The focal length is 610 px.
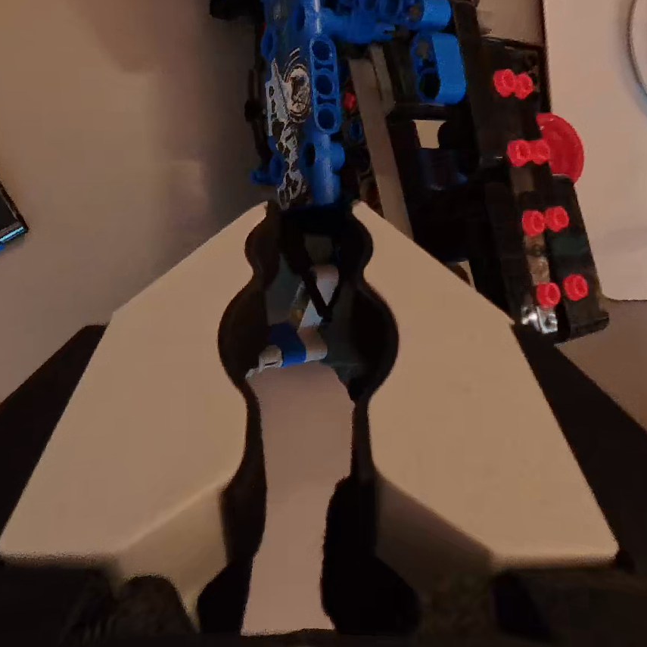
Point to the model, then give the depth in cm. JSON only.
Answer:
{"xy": [371, 41], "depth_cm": 15.1}

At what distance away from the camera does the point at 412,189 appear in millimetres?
151

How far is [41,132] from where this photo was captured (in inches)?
7.38

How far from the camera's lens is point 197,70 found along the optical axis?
0.204 metres

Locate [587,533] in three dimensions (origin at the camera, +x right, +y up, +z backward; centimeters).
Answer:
(2.8, -2.2, -6.9)

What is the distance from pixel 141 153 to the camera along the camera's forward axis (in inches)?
7.79

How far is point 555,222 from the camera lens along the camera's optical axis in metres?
0.143

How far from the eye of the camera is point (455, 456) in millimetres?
76

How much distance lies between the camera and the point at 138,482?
2.83 inches

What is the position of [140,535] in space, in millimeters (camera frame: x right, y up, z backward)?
(-20, -22, -66)

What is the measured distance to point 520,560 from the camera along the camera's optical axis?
6.6 cm
